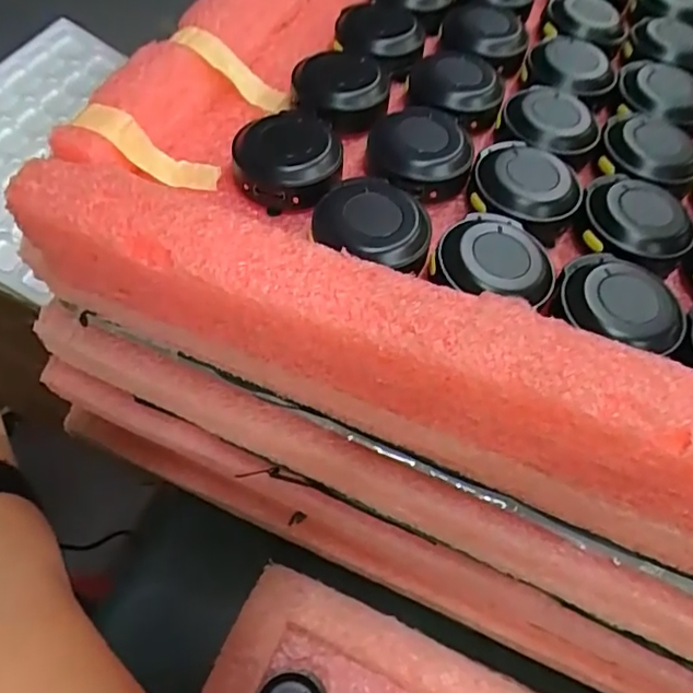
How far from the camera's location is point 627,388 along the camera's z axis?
12.3 centimetres

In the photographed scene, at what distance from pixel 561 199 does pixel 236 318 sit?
0.091 meters

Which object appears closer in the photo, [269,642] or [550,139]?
[550,139]

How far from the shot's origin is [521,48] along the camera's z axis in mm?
203

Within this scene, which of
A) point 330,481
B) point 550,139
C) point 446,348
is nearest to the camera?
point 446,348

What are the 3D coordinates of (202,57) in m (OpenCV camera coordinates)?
(-0.043, -0.086, 0.183)

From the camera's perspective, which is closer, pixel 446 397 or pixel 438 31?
pixel 446 397

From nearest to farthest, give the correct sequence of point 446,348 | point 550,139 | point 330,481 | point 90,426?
point 446,348 < point 550,139 < point 330,481 < point 90,426

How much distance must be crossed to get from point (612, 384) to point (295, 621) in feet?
0.642

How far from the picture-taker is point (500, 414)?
13.3 cm

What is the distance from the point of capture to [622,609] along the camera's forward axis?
179 millimetres

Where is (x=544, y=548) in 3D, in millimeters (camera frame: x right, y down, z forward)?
(57, 58, 177)

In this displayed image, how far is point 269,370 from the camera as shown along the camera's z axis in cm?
16.4

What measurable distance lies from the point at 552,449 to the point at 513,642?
181mm

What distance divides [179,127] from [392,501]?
0.128 meters

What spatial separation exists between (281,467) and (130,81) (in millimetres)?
125

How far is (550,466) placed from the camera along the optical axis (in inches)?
5.70

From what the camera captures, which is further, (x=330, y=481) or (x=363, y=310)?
(x=330, y=481)

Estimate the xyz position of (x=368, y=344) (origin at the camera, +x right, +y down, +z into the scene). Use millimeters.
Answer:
(5, 0, 127)

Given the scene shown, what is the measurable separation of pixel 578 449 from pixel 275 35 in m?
0.164

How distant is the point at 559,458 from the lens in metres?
0.140

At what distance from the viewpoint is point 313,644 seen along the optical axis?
0.899 feet

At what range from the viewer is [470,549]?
193 mm
